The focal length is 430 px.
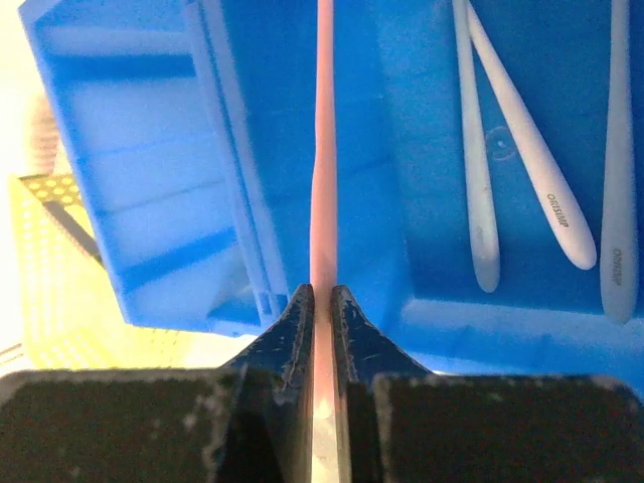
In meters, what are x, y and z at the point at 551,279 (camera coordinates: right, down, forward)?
(0.120, 0.020, 0.224)

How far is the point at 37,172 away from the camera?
55.2 centimetres

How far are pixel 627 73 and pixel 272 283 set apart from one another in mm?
172

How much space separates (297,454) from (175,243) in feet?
0.925

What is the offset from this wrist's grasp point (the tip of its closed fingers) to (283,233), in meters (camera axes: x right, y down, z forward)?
(-0.017, -0.021, 0.037)

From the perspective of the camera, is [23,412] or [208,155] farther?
[208,155]

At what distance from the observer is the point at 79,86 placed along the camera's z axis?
269 millimetres

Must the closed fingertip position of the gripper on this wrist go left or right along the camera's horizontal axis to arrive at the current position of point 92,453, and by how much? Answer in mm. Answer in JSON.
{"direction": "left", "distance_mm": 17}

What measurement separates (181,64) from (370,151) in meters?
0.174

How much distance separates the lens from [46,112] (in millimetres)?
494

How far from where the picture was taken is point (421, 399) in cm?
3.3

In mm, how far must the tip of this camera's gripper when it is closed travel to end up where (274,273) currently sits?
46

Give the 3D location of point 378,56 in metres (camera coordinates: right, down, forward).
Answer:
(0.032, -0.103, 0.240)

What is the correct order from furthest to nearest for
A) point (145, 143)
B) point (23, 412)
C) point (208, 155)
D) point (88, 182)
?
point (208, 155) → point (145, 143) → point (88, 182) → point (23, 412)

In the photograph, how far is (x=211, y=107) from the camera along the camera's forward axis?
177 mm

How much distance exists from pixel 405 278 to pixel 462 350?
0.206 feet

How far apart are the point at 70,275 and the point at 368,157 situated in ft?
1.554

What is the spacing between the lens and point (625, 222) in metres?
0.190

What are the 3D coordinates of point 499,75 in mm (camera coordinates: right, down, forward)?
(83, -77, 200)

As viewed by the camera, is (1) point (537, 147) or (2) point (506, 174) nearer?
(1) point (537, 147)

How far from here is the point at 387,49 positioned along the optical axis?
0.237 m

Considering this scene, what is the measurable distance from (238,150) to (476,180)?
12.5 centimetres

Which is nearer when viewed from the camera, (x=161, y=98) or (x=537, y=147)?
(x=537, y=147)

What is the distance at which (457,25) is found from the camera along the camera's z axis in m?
0.208

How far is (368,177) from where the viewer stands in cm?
23.7

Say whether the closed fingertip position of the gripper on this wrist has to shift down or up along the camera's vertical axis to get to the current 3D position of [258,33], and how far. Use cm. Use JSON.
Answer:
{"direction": "up", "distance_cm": 10.2}

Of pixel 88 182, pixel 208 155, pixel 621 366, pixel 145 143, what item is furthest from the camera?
pixel 208 155
